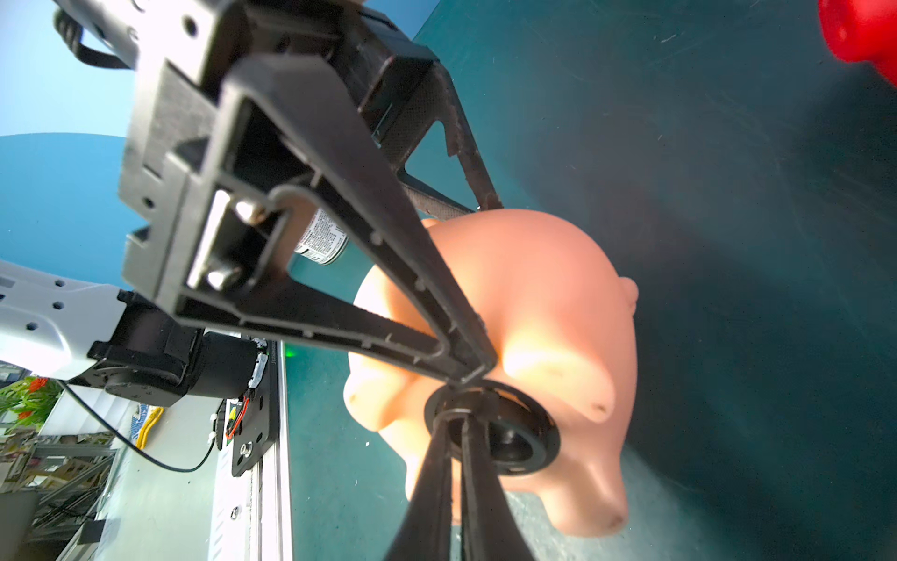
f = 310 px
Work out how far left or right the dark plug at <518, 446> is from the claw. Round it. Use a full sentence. The lateral offset of the dark plug at <518, 446> from the gripper fingertips is 2 centimetres right.
